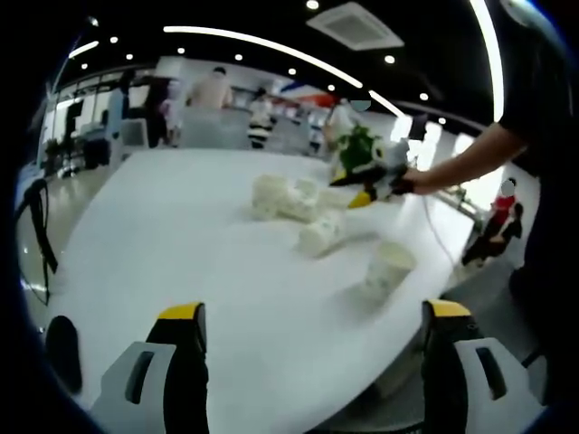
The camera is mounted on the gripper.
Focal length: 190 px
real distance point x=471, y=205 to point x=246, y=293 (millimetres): 3647
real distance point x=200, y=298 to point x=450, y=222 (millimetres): 1222
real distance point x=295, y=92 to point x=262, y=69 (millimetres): 1195
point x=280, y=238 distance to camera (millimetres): 372
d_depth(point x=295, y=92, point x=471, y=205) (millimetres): 2117
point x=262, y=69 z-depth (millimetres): 3778
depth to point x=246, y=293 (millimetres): 235
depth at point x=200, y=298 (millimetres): 201
